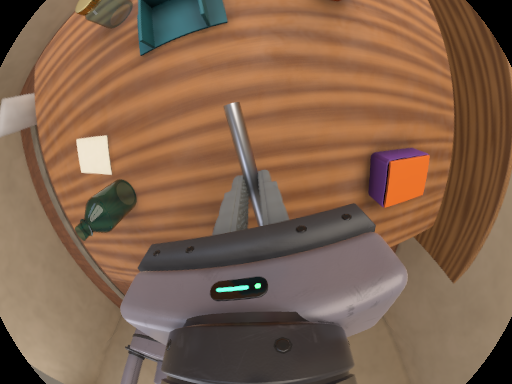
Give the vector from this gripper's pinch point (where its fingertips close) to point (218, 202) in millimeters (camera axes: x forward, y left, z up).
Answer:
(105, 62, -28)

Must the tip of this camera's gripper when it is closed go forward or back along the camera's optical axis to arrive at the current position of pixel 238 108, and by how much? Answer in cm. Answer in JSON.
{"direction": "back", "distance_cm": 4.2}

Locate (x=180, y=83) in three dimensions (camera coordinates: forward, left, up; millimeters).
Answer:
(204, 113, 162)

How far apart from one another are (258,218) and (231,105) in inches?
4.85

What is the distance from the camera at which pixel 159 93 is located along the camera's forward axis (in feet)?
0.680

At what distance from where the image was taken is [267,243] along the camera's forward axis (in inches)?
2.57

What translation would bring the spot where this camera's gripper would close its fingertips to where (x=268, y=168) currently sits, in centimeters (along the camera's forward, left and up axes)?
(8.1, -2.3, 2.7)

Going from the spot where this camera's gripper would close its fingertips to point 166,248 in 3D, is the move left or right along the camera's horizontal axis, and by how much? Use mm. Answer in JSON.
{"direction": "left", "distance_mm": 42}

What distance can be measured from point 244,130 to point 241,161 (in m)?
0.030

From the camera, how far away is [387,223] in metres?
0.327

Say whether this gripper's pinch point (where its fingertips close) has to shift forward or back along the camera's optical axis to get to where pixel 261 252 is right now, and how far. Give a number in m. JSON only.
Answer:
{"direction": "back", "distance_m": 0.124}

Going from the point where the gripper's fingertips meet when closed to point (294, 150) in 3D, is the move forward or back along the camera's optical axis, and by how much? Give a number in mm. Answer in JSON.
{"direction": "forward", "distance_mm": 69}

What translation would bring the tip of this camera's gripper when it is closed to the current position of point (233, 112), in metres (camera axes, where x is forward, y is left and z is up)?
(-0.042, 0.017, 0.062)

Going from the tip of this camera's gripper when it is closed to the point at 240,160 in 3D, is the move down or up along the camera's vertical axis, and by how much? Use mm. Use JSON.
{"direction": "up", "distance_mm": 21}

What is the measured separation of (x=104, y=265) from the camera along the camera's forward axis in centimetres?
39.0

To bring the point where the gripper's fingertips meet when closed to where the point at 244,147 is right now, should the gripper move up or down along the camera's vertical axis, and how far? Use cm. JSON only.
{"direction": "up", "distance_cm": 3.2}

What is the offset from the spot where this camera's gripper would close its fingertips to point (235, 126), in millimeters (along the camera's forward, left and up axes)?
(-37, 16, 50)

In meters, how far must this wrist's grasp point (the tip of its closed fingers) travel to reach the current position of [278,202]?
0.077

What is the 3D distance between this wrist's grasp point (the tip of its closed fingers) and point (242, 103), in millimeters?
124
